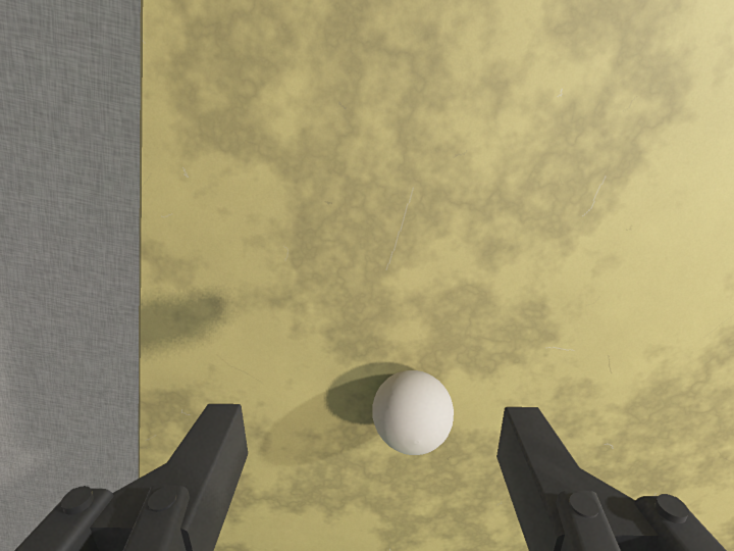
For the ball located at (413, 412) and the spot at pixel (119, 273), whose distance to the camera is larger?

The spot at pixel (119, 273)

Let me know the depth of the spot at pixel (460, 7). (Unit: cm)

Approx. 16.9cm

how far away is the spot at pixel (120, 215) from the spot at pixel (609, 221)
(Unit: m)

Approx. 1.282m

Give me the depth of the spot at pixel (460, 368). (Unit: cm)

Approx. 23.8cm

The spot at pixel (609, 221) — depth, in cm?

Approx. 20.3cm

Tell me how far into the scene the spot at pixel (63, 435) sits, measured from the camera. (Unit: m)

Approx. 1.514m

